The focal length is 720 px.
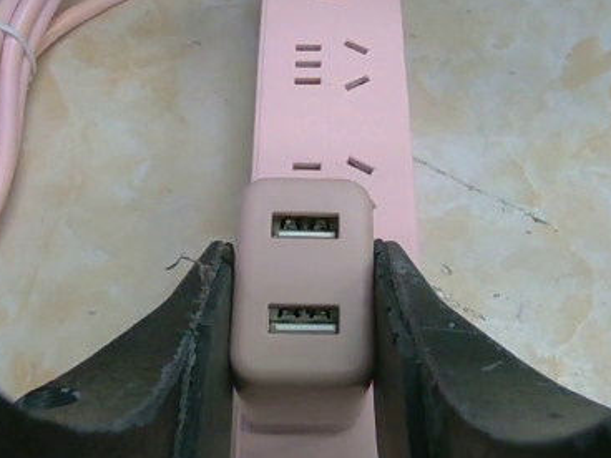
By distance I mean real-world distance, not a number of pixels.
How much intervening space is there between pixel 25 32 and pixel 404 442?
216 millimetres

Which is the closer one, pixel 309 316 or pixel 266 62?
pixel 309 316

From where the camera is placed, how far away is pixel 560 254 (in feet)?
0.720

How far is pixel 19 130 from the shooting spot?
23.3 cm

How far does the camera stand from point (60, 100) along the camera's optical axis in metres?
0.254

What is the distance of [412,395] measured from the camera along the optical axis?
0.275ft

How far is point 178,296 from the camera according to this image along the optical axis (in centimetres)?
11.5

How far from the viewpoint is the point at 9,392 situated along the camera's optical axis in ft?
0.660

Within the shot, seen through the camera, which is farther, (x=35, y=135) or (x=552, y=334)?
(x=35, y=135)

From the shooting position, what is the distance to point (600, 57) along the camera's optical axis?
0.261 m

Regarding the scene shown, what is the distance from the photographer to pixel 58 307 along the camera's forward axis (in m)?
0.214

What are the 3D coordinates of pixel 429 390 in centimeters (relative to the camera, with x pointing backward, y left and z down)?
(-8.0, -1.4, 1.8)

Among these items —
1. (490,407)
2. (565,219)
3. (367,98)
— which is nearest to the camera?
(490,407)

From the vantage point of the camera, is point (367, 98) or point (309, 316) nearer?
point (309, 316)

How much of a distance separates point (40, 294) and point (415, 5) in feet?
0.570

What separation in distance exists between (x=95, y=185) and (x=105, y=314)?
0.155 feet

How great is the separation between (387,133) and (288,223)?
0.073 m

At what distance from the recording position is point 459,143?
0.242m

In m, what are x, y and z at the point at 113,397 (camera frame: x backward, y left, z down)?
(-0.075, 0.020, 0.017)

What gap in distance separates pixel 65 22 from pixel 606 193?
0.204m

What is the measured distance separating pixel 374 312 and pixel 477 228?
10.9cm

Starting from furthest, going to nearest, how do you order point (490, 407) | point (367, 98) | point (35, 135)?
point (35, 135)
point (367, 98)
point (490, 407)

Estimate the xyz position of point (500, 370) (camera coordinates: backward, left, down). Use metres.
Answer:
(-0.085, -0.023, 0.016)
